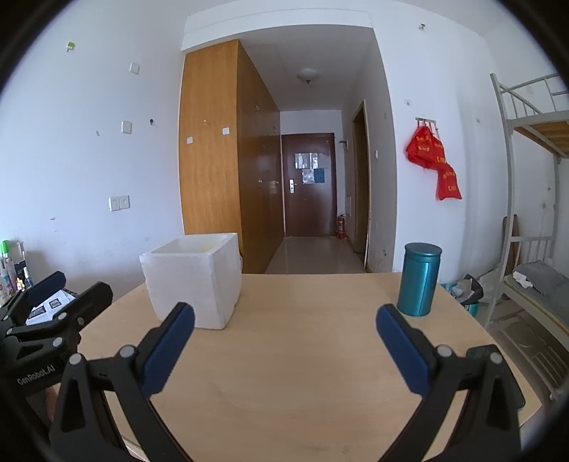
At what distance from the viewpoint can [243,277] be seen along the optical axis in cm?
66.3

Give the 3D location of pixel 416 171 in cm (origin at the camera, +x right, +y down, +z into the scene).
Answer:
(102.8, -55.3, 141.5)

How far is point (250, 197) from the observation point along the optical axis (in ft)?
6.876

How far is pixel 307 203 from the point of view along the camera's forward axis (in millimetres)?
4181

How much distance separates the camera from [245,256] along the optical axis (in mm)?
1947

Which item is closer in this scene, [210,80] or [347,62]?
[210,80]

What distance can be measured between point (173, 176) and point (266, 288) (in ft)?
5.276

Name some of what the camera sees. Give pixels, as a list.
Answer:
- bunk bed (533,117)

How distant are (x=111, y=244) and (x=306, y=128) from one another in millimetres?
3857

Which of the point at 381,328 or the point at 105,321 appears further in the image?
the point at 105,321

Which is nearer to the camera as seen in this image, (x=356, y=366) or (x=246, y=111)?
(x=356, y=366)

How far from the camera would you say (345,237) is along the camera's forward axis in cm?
402.9

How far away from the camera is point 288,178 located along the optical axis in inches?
161.79

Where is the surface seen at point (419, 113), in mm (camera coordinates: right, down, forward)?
(1087, -1035, 1279)

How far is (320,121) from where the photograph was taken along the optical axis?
374.5cm

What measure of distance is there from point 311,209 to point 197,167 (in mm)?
2776

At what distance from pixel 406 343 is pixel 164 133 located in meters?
2.012

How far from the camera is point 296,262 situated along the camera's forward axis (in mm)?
2932
